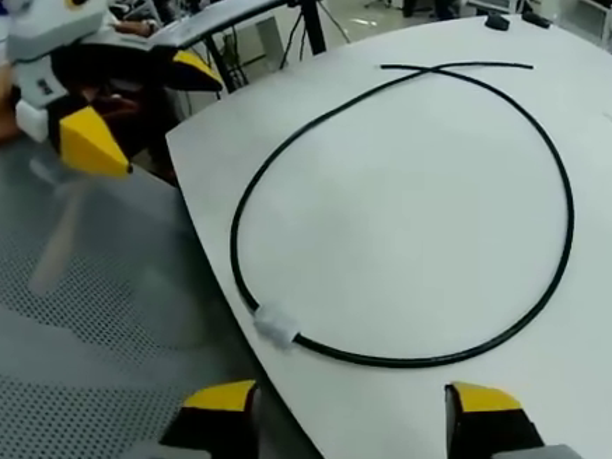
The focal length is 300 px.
how far away is the surface at column 580, row 389 from the camera in this shot
Use a full sentence. -> The range from the camera to the surface at column 580, row 389 is 10.7 cm.
What's nearer the camera in this picture, the surface at column 343, row 237 or the surface at column 184, row 38? Use a full sentence. -> Of the surface at column 343, row 237 and the surface at column 184, row 38, the one in front from the camera's view is the surface at column 343, row 237.
Check whether the distance from the camera to the surface at column 458, row 205 is below 30 cm. Yes or no? -> yes
